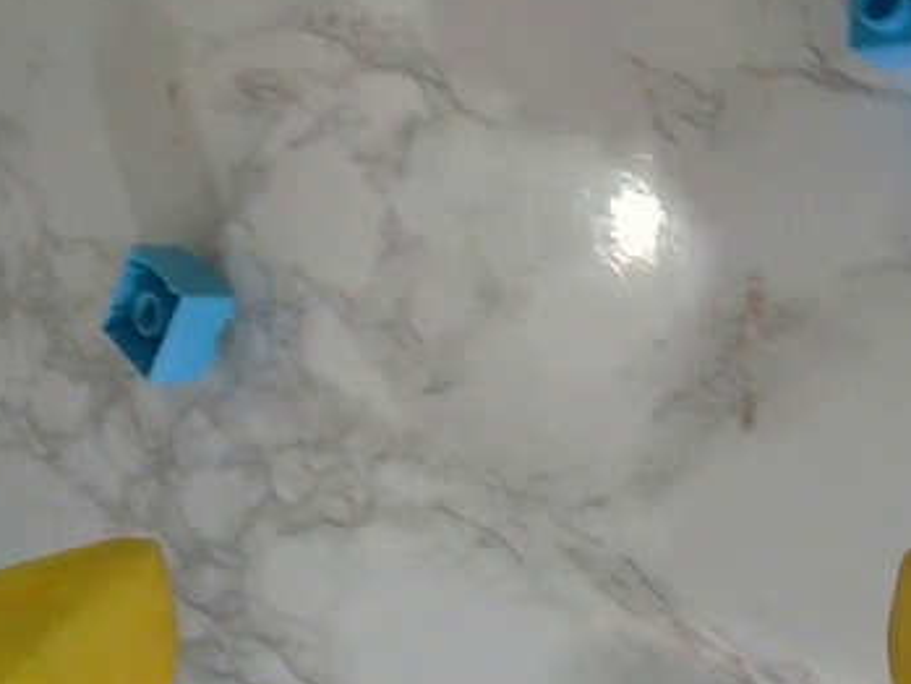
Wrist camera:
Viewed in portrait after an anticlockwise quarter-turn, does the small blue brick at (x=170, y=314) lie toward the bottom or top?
bottom
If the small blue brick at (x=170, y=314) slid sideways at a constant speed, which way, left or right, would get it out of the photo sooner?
left
